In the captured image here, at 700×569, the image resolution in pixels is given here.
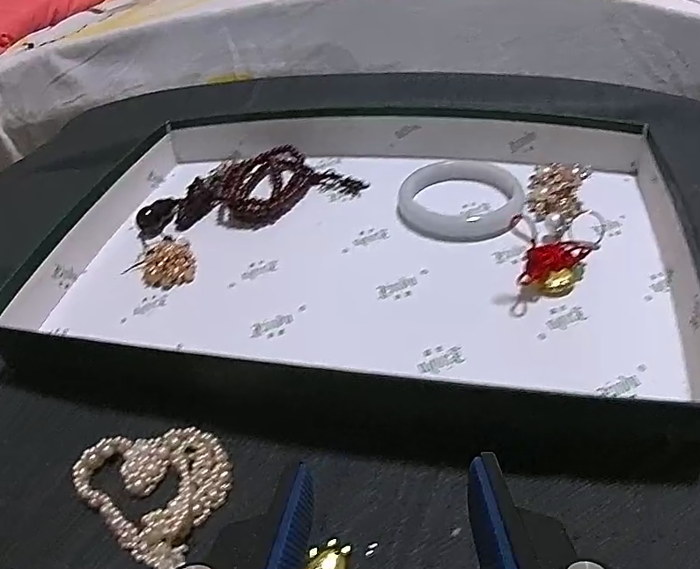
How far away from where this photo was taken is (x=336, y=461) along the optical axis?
0.610 feet

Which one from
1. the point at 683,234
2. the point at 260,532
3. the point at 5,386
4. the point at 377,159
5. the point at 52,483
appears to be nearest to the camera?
the point at 260,532

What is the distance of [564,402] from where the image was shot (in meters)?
0.152

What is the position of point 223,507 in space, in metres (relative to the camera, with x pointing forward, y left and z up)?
(0.177, 0.046, -0.078)

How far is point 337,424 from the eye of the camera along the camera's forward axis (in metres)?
0.192

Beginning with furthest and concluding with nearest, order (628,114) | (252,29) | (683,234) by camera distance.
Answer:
(252,29)
(628,114)
(683,234)

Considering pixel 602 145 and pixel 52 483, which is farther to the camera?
pixel 602 145

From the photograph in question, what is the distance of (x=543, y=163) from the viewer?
0.318 m

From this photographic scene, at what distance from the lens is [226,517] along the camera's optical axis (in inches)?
6.84

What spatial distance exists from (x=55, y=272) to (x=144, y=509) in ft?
0.545

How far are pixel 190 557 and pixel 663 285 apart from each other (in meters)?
0.235

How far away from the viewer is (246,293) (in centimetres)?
26.3

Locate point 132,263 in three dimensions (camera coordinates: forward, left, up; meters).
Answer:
(0.299, 0.128, 0.014)

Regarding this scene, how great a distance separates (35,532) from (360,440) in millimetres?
140

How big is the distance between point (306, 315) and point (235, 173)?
135mm

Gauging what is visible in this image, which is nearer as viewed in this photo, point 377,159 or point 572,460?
point 572,460

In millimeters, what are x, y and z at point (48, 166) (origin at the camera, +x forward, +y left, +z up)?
(476, 303, 124)

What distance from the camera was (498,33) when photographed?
48.3 cm

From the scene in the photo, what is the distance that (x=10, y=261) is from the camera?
33.8 centimetres

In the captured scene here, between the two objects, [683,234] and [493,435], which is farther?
[683,234]

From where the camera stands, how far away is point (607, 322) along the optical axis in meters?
0.215

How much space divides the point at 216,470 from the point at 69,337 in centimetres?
8.5

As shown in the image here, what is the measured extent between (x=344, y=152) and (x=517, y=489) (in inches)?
9.86
